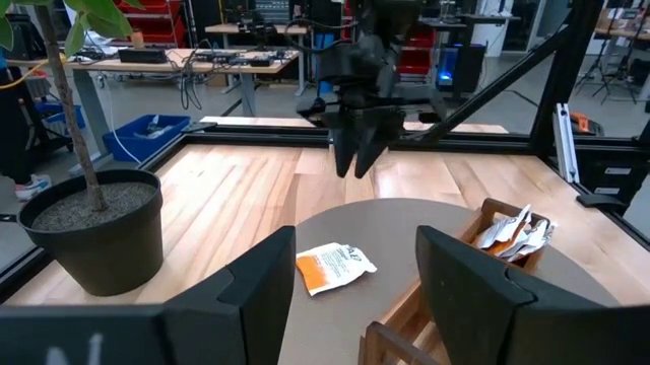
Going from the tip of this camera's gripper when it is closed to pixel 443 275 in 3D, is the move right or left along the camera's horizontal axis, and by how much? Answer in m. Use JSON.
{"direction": "right", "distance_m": 0.020}

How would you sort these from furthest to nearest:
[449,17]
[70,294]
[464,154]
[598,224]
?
[449,17], [464,154], [598,224], [70,294]

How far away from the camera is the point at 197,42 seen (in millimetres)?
3816

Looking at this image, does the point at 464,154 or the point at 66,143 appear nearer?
the point at 464,154

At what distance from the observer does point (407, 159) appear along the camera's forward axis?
63.8cm

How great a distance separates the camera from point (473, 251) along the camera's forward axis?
8.2 centimetres

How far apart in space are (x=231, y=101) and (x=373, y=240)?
140.74 inches

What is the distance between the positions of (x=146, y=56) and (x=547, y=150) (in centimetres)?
210.9

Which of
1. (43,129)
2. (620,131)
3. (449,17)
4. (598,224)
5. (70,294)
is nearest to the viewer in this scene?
(70,294)

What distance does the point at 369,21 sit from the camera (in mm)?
359

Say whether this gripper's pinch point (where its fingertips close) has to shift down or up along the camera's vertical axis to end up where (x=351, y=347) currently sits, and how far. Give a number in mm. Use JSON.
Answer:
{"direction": "down", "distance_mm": 124}

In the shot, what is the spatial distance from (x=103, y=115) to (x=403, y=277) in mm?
2898

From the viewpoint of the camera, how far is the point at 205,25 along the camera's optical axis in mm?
3795

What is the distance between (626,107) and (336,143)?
4.212 m

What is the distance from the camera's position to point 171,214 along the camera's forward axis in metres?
0.470

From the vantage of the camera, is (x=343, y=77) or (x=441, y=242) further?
(x=343, y=77)

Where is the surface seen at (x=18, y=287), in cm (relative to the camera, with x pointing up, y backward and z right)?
(-10.8, -34.4, -32.7)

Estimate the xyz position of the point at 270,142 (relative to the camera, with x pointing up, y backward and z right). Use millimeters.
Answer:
(90, -692, -120)

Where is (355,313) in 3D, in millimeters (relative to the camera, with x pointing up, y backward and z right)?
(-126, -320, 28)

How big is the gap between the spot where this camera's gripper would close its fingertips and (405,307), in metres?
0.199

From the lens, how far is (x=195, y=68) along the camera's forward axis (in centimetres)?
181.8

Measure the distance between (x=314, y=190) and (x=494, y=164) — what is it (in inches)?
13.99

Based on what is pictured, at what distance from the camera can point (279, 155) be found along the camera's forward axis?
650 mm

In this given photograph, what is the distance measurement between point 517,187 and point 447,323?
550 mm

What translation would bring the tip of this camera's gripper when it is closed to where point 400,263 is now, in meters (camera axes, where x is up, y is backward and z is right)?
(-0.072, -0.273, 0.075)

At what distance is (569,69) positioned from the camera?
1.887 feet

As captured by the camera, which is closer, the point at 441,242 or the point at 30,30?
the point at 441,242
